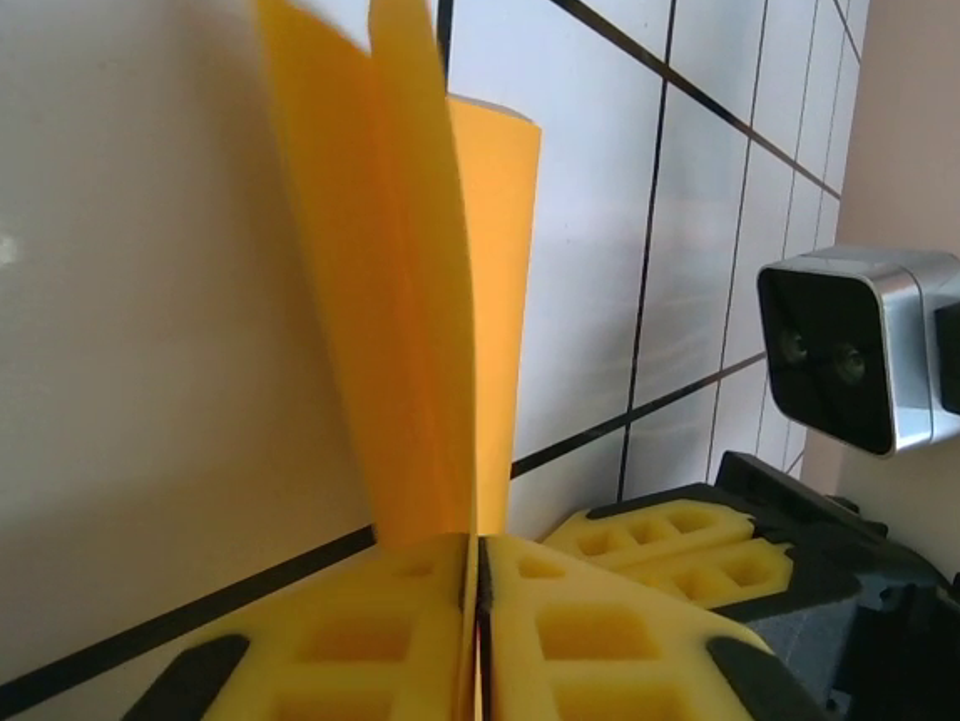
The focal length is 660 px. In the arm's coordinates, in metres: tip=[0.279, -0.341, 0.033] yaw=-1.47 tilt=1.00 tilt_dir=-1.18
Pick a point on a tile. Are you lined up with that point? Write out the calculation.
Tile: pixel (37, 251)
Going straight down, the gripper lands at: (387, 529)
Error right in the picture ≈ -0.042 m
Error up in the picture ≈ 0.046 m
Picture right, in the arm's axes = (cos(yaw), sin(yaw)) = (cos(-1.47), sin(-1.47)) = (0.101, -0.995)
Picture up, in the arm's axes = (-sin(yaw), cos(yaw)) = (0.995, 0.101)
Move = error right · picture right + error up · picture up = -0.042 · (0.101, -0.995) + 0.046 · (0.995, 0.101) = (0.042, 0.046) m
Goal = tip + move = (0.279, -0.341) + (0.042, 0.046) = (0.321, -0.295) m
Distance to move = √(0.042² + 0.046²) = 0.062 m
Lined up (within 0.02 m)? 0.062 ≥ 0.02, so no
